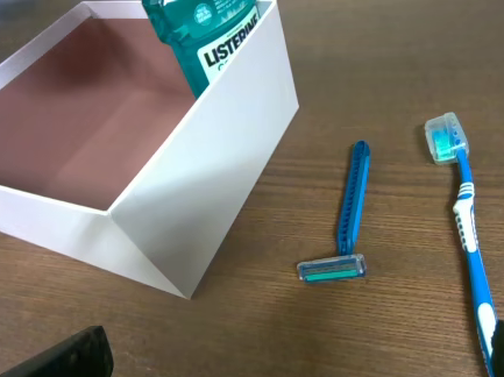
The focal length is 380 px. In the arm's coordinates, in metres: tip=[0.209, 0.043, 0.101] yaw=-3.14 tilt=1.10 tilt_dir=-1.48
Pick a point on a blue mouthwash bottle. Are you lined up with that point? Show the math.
Blue mouthwash bottle: at (205, 27)
Where the gripper would land if lowered vertically: below the picture
Error right in the picture: about -0.055 m
Error up in the picture: about 0.192 m
Picture right, in the arm's axes = (cos(yaw), sin(yaw)) = (cos(-3.14), sin(-3.14)) = (-1.000, -0.002)
Picture up, in the arm's axes = (-sin(yaw), cos(yaw)) = (0.002, -1.000)
Move = error right * picture right + error up * picture up = -0.055 * (-1.000, -0.002) + 0.192 * (0.002, -1.000) = (0.055, -0.192) m
Goal = tip + move = (0.209, 0.043) + (0.055, -0.192) = (0.264, -0.149) m
Length of the move = sqrt(0.055^2 + (-0.192)^2) = 0.200 m
Lined up (within 0.02 m)? 0.200 >= 0.02, so no
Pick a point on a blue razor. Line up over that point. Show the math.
Blue razor: at (339, 268)
Where the gripper would land if lowered vertically: below the picture
Error right in the picture: about 0.009 m
Error up in the picture: about 0.076 m
Picture right, in the arm's axes = (cos(yaw), sin(yaw)) = (cos(-3.14), sin(-3.14)) = (-1.000, -0.002)
Picture up, in the arm's axes = (-sin(yaw), cos(yaw)) = (0.002, -1.000)
Move = error right * picture right + error up * picture up = 0.009 * (-1.000, -0.002) + 0.076 * (0.002, -1.000) = (-0.009, -0.076) m
Goal = tip + move = (0.209, 0.043) + (-0.009, -0.076) = (0.200, -0.033) m
Length of the move = sqrt((-0.009)^2 + (-0.076)^2) = 0.077 m
Lined up before the move (within 0.02 m)? 0.077 >= 0.02, so no
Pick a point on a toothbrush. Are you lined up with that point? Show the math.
Toothbrush: at (446, 135)
Where the gripper would land if lowered vertically: below the picture
Error right in the picture: about 0.090 m
Error up in the picture: about 0.170 m
Picture right, in the arm's axes = (cos(yaw), sin(yaw)) = (cos(-3.14), sin(-3.14)) = (-1.000, -0.002)
Picture up, in the arm's axes = (-sin(yaw), cos(yaw)) = (0.002, -1.000)
Move = error right * picture right + error up * picture up = 0.090 * (-1.000, -0.002) + 0.170 * (0.002, -1.000) = (-0.090, -0.170) m
Goal = tip + move = (0.209, 0.043) + (-0.090, -0.170) = (0.119, -0.127) m
Length of the move = sqrt((-0.090)^2 + (-0.170)^2) = 0.192 m
Lined up (within 0.02 m)? 0.192 >= 0.02, so no
